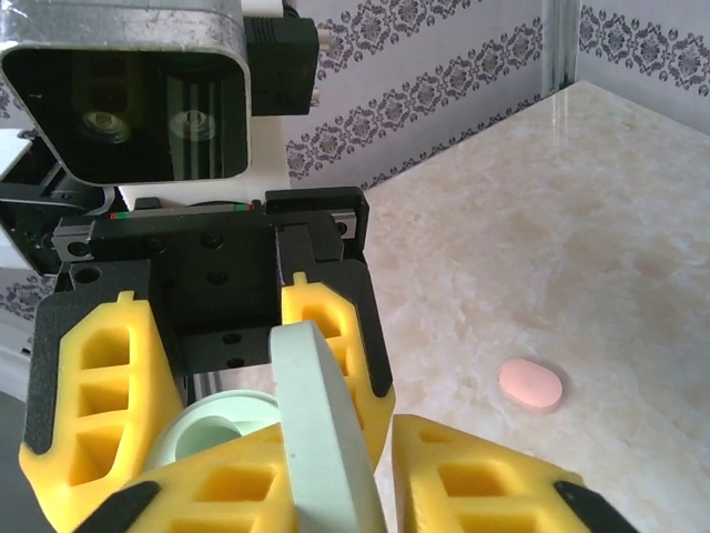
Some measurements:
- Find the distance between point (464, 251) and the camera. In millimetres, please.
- roughly 566 millimetres
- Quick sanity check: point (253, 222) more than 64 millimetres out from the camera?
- yep
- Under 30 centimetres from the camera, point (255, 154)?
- yep
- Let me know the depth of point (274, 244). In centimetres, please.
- roughly 13.6 centimetres
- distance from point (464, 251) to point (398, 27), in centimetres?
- roughly 34.6 centimetres
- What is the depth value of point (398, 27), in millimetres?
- roughly 633 millimetres
